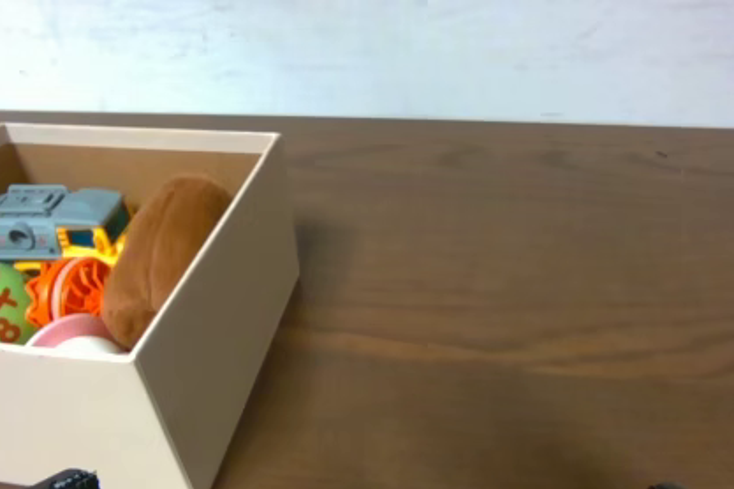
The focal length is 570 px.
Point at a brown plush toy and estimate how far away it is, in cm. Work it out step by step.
Pixel: (173, 222)
Opposite edges: (105, 325), (204, 177)
Span in pixels = sqrt((204 - 105)**2 + (325 - 177)**2) = 178 px
Real span ~ 9.5 cm
Depth = focal length * real span / span in pixels = 570 * 9.5 / 178 = 30.4 cm
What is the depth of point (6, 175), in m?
0.363
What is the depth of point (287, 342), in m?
0.354
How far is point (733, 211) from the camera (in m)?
0.446
